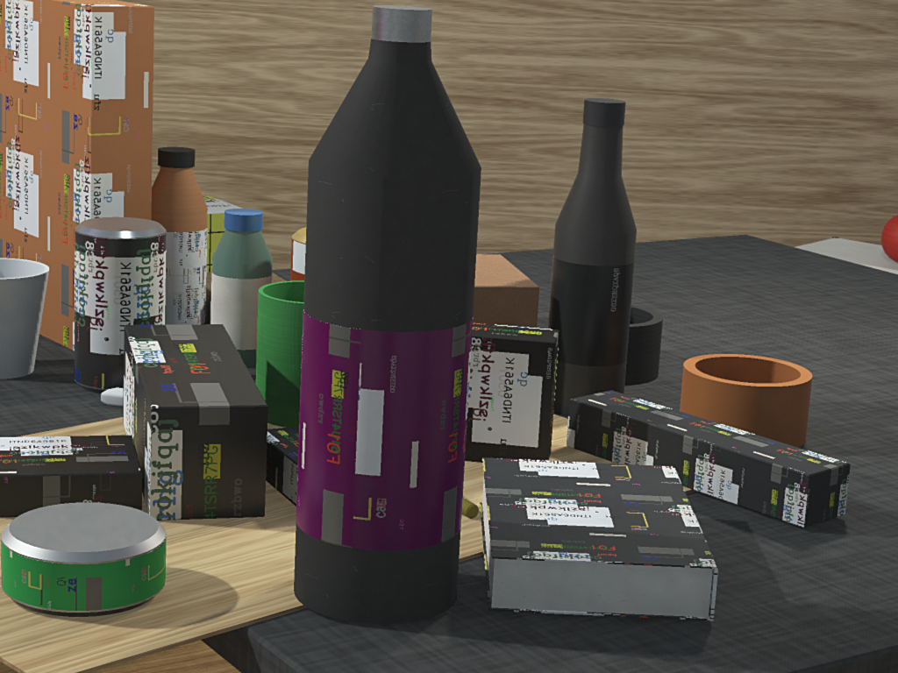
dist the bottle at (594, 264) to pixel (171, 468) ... 38.8 centimeters
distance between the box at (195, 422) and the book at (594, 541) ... 24.7 centimeters
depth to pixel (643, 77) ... 370.8 centimeters
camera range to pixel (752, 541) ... 110.2 centimeters
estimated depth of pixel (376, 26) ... 90.4 centimeters
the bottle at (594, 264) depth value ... 131.8 centimeters
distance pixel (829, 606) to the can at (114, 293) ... 58.0 centimeters
